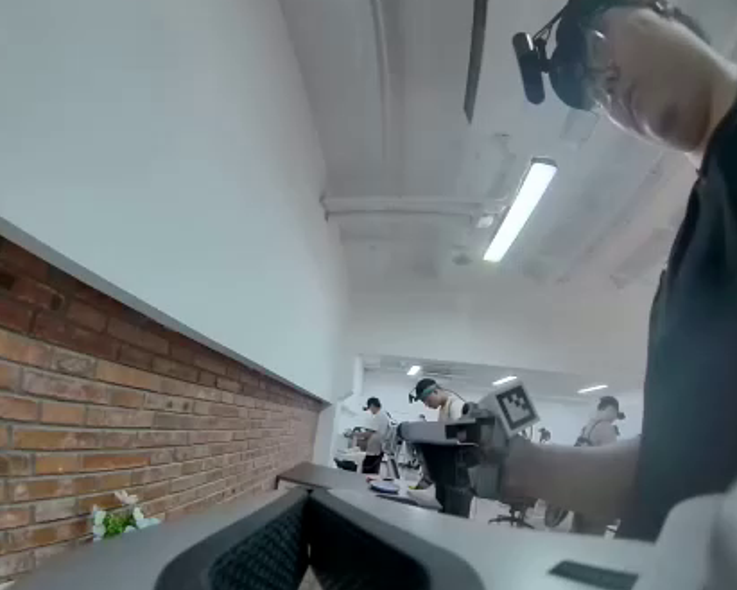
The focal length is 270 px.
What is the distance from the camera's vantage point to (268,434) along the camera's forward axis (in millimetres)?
1473

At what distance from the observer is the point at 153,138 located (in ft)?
1.55

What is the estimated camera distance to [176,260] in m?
0.57

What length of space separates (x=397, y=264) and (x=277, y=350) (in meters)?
2.44

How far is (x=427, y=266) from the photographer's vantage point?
3.50 meters

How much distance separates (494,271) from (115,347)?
409.5 centimetres

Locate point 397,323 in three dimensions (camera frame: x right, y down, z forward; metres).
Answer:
(0.375, 0.362, 3.558)

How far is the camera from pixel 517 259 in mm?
3505

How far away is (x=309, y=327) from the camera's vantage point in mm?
1841

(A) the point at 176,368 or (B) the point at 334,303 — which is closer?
(A) the point at 176,368

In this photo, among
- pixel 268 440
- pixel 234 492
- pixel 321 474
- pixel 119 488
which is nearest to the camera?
pixel 119 488

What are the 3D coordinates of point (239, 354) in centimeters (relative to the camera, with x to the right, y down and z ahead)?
(-46.7, 20.6, 89.1)

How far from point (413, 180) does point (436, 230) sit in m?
0.65

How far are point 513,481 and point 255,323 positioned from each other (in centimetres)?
98.6

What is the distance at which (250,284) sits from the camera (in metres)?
0.97

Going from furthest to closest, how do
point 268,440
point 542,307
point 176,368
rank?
point 542,307 → point 268,440 → point 176,368

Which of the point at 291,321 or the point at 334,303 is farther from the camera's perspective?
the point at 334,303

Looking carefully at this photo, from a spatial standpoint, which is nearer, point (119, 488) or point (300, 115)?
point (119, 488)

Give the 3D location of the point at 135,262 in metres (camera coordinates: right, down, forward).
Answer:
(-0.472, -0.094, 0.441)

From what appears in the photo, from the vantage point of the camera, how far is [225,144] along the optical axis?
2.518ft

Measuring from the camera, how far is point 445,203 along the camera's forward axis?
207.6 cm

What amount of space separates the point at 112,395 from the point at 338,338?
262.4 cm

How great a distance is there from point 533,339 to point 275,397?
3.38 m
